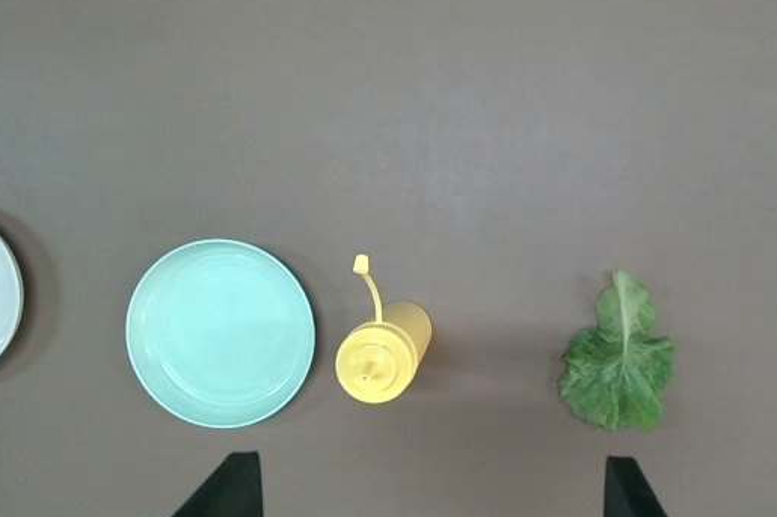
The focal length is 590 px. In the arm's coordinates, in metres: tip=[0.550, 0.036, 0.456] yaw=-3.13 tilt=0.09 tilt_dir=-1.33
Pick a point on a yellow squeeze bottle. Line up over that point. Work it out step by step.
Yellow squeeze bottle: pixel (377, 360)
Going straight down, the gripper lands at: (473, 303)
Gap right in the picture ≈ -0.070 m
Gap up in the picture ≈ -0.026 m
Picture right, in the arm's axes = (cos(yaw), sin(yaw)) = (cos(-3.13), sin(-3.13)) = (-1.000, -0.012)
Picture up, in the arm's axes = (-sin(yaw), cos(yaw)) = (0.012, -1.000)
Move = gap right × picture right + gap up × picture up = -0.070 × (-1.000, -0.012) + (-0.026) × (0.012, -1.000) = (0.070, 0.027) m
New position = tip + move = (0.550, 0.036) + (0.070, 0.027) = (0.620, 0.063) m
Distance to move = √(0.070² + 0.027²) = 0.075 m
Lined up before moving (within 0.02 m)? 0.075 ≥ 0.02, so no
